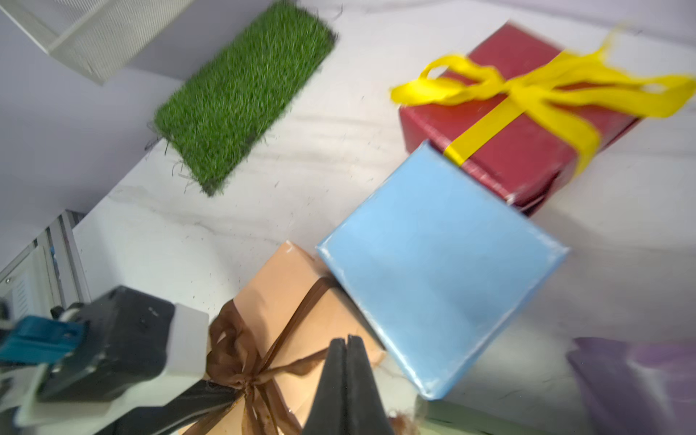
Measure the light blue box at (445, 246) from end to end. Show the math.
True span ≈ 12.8 cm
Edge pixels: (374, 328), (492, 193)
Apparent span = sqrt((492 - 374)^2 + (328 - 193)^2) = 179 px
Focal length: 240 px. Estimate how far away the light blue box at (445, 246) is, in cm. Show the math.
Depth = focal length * true span / apparent span = 240 * 12.8 / 179 = 17.2 cm
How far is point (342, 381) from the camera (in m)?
0.07
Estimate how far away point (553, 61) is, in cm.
20.9
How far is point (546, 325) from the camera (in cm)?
21.0
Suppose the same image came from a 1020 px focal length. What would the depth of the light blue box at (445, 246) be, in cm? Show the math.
Depth = focal length * true span / apparent span = 1020 * 12.8 / 179 = 72.9 cm
